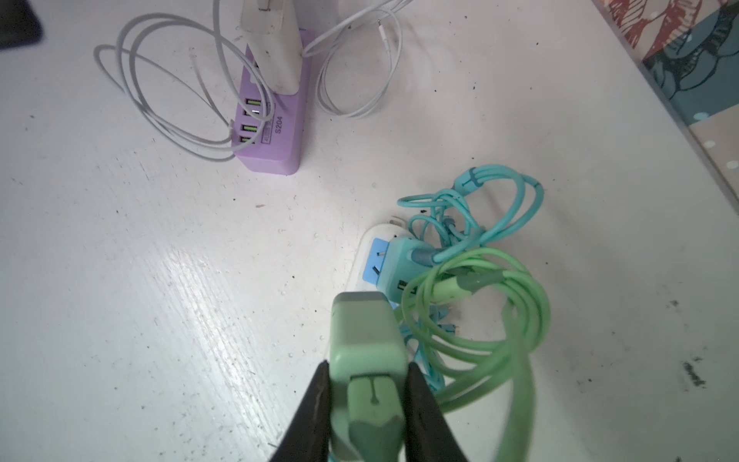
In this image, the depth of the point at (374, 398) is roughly 7 cm.
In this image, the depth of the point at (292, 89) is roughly 21 cm.
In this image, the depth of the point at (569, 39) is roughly 28 cm.
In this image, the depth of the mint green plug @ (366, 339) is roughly 8 cm.
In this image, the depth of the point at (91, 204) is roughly 23 cm.
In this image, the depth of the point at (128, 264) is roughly 22 cm.
